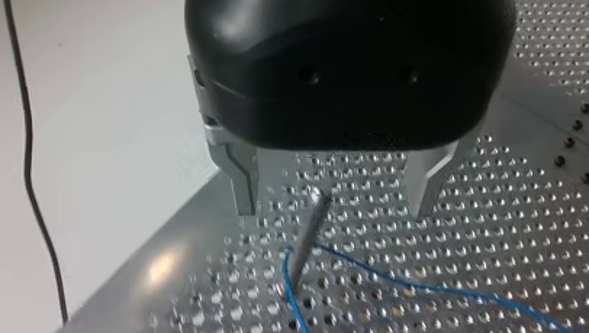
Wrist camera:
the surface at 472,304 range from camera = 35.9 cm
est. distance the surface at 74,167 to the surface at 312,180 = 20.6 cm
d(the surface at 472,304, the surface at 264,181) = 20.4 cm
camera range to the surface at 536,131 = 46.5 cm
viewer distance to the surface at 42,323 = 32.1 cm
